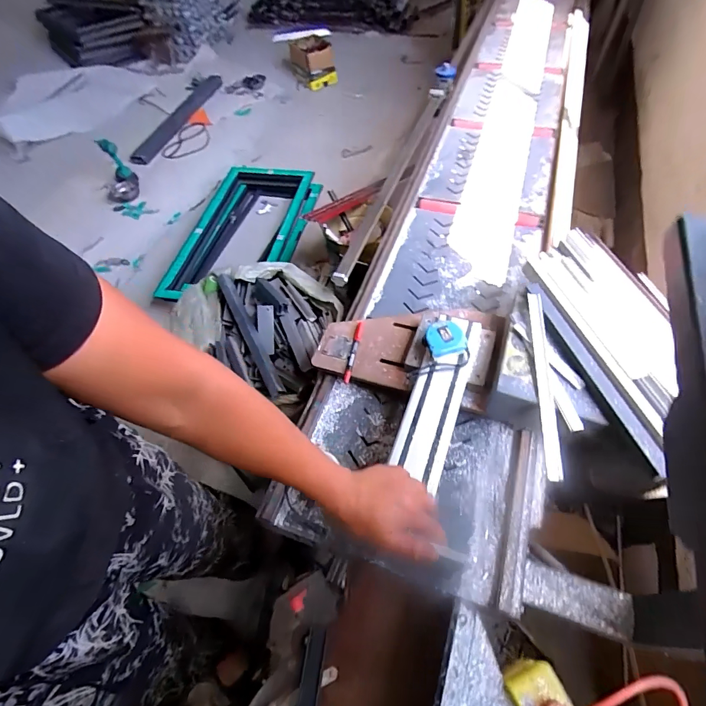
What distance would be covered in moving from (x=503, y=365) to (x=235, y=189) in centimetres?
216.2

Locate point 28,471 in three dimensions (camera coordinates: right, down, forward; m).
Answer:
(-0.190, 0.069, 0.236)

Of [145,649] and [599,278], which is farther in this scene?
[599,278]

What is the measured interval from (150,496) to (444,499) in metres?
0.432

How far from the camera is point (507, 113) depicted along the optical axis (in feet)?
4.399

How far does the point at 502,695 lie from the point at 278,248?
188.7cm

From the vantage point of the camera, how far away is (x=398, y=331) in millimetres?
792

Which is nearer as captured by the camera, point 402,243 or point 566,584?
point 566,584

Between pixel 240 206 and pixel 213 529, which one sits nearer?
pixel 213 529

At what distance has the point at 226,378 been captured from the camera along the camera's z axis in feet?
1.175

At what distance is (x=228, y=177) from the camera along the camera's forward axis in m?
2.389

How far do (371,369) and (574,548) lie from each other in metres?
0.732

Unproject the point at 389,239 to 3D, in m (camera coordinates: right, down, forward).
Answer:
(0.093, -0.284, 1.016)

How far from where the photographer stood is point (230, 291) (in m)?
1.006

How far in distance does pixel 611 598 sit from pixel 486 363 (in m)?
0.388

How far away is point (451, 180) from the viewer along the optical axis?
1.144 m

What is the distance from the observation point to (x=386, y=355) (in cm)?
76.3

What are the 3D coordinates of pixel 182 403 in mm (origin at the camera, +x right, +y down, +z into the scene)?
(-136, 40, 324)

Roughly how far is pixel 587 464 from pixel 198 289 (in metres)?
0.974

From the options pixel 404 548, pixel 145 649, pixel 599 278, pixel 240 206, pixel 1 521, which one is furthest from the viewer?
pixel 240 206

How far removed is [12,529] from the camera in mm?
225

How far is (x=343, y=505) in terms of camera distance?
450 mm

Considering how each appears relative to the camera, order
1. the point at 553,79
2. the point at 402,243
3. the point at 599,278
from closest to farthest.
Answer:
the point at 599,278 → the point at 402,243 → the point at 553,79
